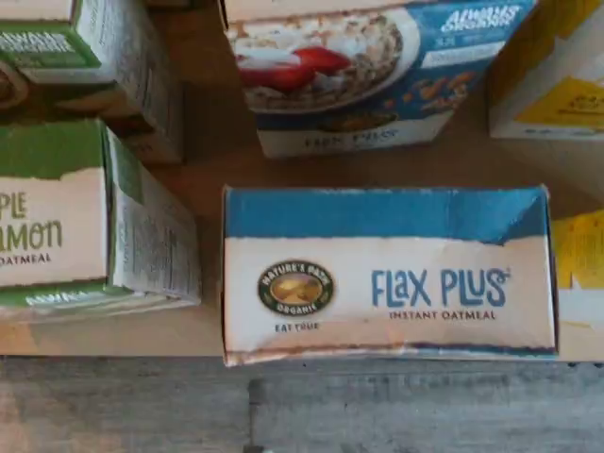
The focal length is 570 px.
Find a yellow carton. Give the pixel, then the depth in metres. If something is missing from the image, reply "NOT_FOUND".
=> (x=558, y=66), 0.316 m
Where in the image do you see a green-and-white carton, and how far from the camera (in metres)? If something is missing from the image, reply "NOT_FOUND".
=> (x=89, y=226), 0.211 m
how far away is pixel (x=112, y=309) from the camera in this shot
Tell me briefly.
=> Somewhere near 0.306 m.
Compute the depth of the identical blue box located at (x=377, y=70) in camera coordinates. Tell me briefly. If something is missing from the image, reply "NOT_FOUND".
=> Approximately 0.272 m.
